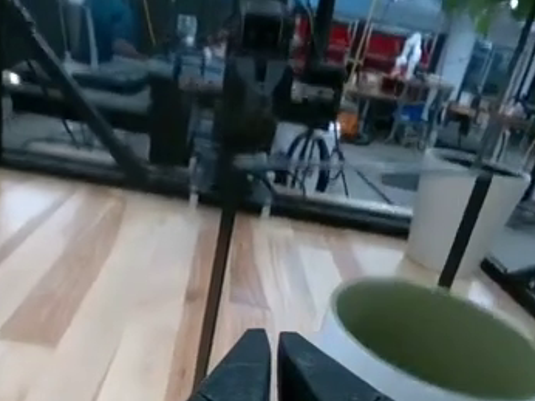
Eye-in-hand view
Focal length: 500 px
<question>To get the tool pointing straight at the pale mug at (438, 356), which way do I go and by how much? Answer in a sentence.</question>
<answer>Slide 0.093 metres right and 0.073 metres down.</answer>
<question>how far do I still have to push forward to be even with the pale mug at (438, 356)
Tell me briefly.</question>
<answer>Something like 0.120 metres.</answer>
